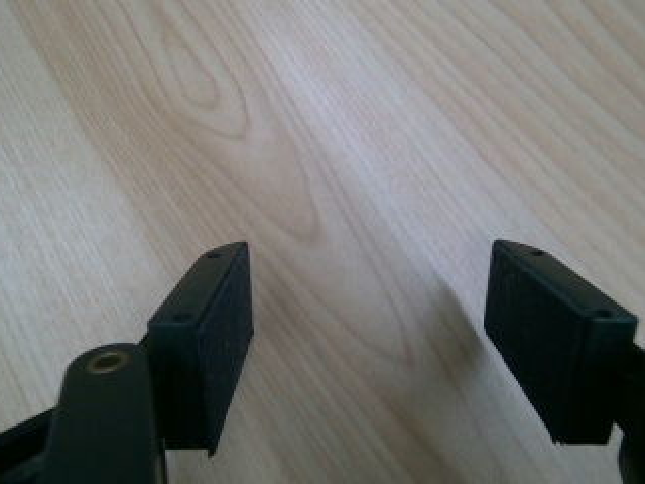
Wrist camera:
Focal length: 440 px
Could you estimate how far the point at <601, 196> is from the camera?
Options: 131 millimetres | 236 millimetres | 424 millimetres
131 millimetres
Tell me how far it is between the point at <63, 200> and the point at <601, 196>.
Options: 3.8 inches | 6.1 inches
6.1 inches
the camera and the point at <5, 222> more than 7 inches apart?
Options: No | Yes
No
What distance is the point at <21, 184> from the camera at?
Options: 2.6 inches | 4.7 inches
4.7 inches
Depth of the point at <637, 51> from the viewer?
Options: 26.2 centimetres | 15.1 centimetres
15.1 centimetres
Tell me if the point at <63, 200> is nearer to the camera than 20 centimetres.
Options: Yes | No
Yes
